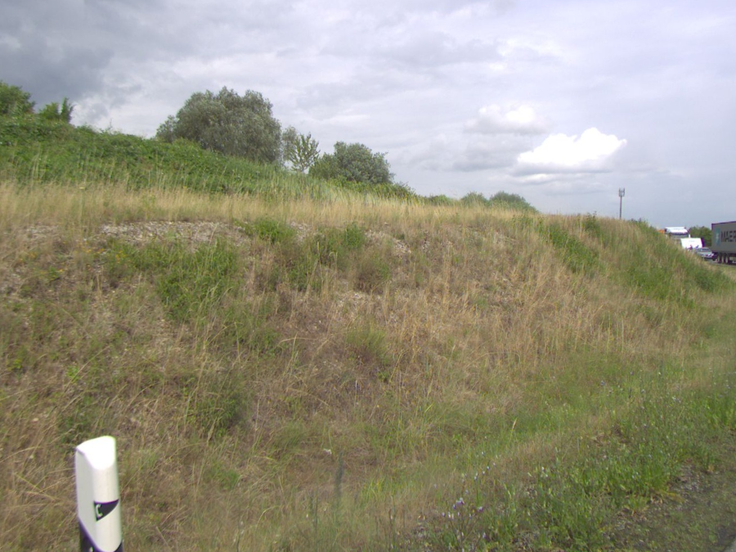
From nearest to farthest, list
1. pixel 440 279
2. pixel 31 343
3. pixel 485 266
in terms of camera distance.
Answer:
pixel 31 343 < pixel 440 279 < pixel 485 266

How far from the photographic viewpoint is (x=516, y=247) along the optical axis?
1300 cm

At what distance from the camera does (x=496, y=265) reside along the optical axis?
1141 cm

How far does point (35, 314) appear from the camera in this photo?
514 centimetres

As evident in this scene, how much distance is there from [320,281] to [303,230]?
1.43 m

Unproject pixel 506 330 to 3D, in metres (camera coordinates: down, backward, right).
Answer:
(0.85, -9.20, 2.25)

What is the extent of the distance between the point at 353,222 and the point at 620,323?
5.82 m

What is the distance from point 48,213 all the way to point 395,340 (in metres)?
4.66

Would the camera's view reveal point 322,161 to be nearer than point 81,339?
No

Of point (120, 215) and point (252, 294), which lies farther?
point (120, 215)

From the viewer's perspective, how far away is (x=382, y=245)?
959 centimetres

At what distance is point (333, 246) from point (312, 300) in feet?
4.75

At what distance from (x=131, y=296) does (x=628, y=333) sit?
9.40 metres

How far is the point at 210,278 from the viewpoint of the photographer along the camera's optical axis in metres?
6.51

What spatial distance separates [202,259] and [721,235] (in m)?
63.3

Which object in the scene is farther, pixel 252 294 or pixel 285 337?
pixel 252 294

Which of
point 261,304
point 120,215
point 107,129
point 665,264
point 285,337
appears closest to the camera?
point 285,337

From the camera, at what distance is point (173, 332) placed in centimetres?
580

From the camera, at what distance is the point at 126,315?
5660 mm

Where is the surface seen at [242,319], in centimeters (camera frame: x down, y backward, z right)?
(47, -621, -141)

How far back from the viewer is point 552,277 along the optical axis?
1273cm

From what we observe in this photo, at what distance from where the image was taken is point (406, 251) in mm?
10060

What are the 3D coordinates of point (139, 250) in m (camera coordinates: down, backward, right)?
(-0.29, -6.53, -2.72)
